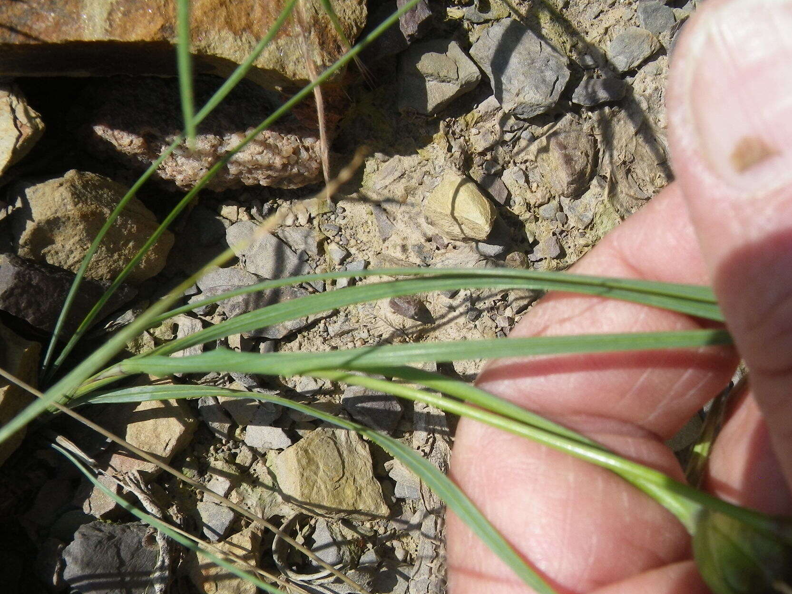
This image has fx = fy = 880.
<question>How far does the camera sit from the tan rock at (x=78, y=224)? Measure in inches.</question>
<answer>3.6 inches</answer>
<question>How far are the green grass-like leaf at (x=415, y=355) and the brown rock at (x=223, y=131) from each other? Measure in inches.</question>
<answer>1.7 inches</answer>
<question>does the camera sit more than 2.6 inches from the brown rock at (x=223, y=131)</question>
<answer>Yes</answer>
